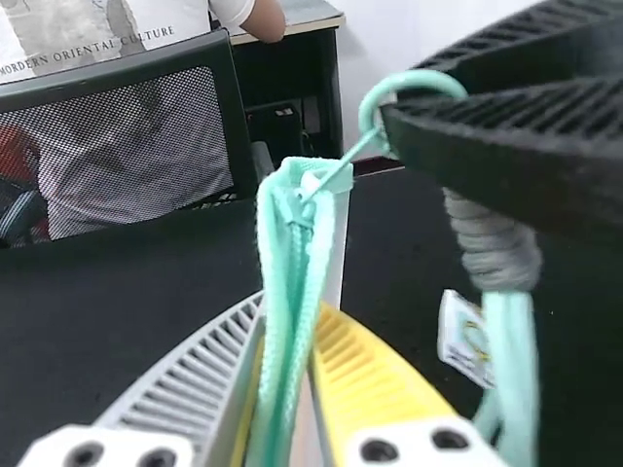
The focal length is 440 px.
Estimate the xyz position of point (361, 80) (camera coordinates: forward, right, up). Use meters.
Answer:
(1.559, 0.213, 0.521)

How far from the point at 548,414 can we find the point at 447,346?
74 millimetres

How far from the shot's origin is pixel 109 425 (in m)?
0.081

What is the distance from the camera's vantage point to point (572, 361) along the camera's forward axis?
12.16 inches

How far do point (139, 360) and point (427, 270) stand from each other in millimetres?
249

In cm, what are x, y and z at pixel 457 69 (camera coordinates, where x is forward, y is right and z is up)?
(9.8, 3.4, 3.5)

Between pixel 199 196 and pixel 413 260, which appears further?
pixel 199 196

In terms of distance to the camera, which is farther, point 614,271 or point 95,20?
point 95,20

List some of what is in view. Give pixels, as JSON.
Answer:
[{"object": "small label tag", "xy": [462, 326]}]

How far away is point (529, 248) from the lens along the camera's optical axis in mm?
96

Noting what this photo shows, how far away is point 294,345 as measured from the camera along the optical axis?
0.354 ft

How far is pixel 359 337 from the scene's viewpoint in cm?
10.7

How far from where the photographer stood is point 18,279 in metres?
0.437

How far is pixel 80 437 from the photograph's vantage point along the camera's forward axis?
7.4 cm

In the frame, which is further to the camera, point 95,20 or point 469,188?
point 95,20

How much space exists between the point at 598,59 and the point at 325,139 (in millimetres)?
1603

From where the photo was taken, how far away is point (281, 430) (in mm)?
102
